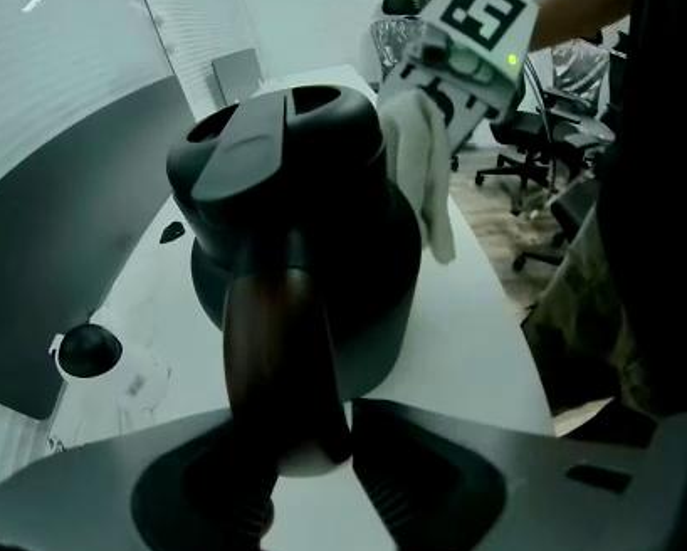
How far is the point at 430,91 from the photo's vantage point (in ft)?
0.649

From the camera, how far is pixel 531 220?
1.474 m

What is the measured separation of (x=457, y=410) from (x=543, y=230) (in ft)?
5.639

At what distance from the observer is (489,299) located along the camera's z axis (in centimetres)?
27.5

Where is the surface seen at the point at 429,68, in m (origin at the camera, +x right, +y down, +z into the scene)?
(0.080, -0.183, 0.185)

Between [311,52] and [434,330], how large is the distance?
7.045ft

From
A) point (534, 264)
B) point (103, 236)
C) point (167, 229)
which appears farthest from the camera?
point (534, 264)

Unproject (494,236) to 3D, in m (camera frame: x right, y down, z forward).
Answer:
(0.908, -0.235, 1.420)

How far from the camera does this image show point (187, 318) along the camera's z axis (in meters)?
0.298

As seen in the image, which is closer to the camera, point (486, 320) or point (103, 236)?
point (486, 320)

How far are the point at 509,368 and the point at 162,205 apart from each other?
28.06 inches

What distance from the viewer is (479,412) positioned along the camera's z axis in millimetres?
203

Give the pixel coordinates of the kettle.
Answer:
[304,210]

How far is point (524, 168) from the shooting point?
1542mm

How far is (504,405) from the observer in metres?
0.204

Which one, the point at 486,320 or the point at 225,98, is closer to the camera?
the point at 486,320

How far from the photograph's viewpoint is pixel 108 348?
7.15 inches

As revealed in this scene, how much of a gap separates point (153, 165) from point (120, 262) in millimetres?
260
